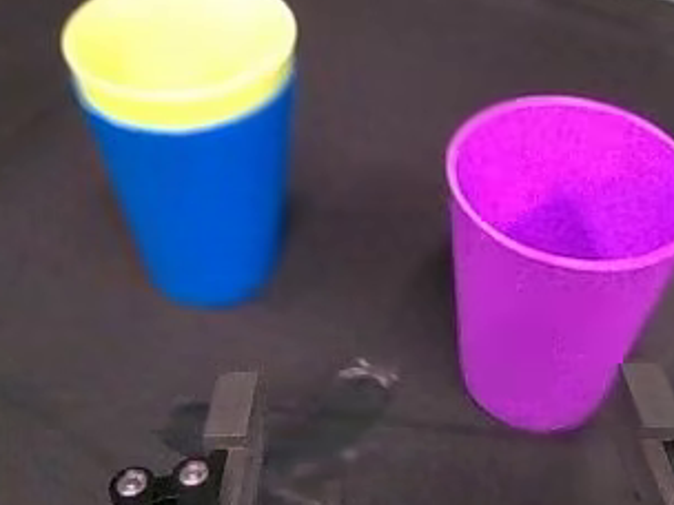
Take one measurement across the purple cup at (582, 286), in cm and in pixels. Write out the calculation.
True size ≈ 9.0 cm
Opposite edges: (569, 98), (591, 412)
Size in the image = √((591 - 569)² + (412 - 98)²) = 315 px
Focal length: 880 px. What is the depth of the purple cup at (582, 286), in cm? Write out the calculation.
Distance from the camera = focal length × true size / size in the image = 880 × 9.0 / 315 = 25.1 cm
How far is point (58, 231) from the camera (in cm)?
31.1
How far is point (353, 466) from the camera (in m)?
0.24
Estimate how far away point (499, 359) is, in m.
0.23
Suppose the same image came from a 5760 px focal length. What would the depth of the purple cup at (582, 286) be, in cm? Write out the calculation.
Distance from the camera = focal length × true size / size in the image = 5760 × 9.0 / 315 = 164.6 cm
